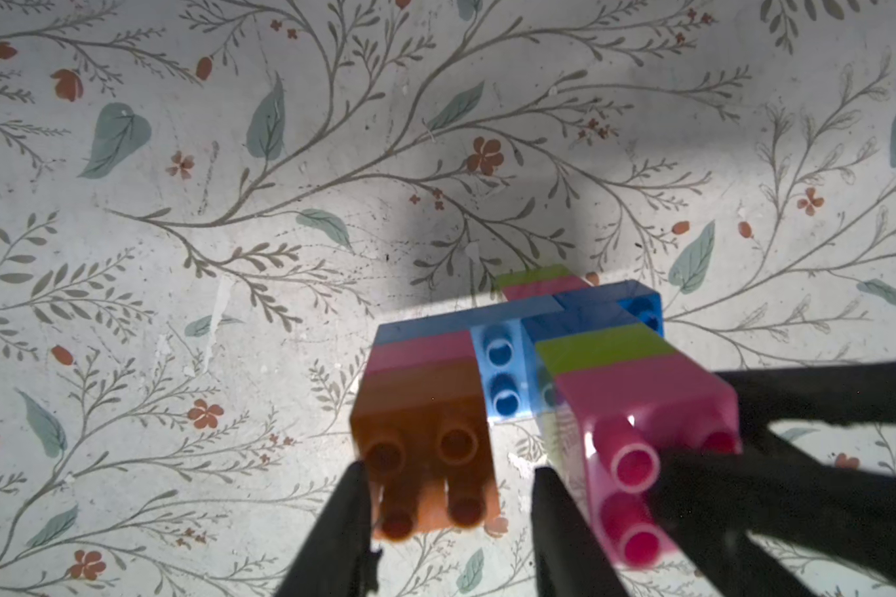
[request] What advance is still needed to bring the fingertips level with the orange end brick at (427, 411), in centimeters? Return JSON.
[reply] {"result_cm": 1.1}
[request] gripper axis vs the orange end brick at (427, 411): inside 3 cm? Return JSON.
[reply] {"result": true}
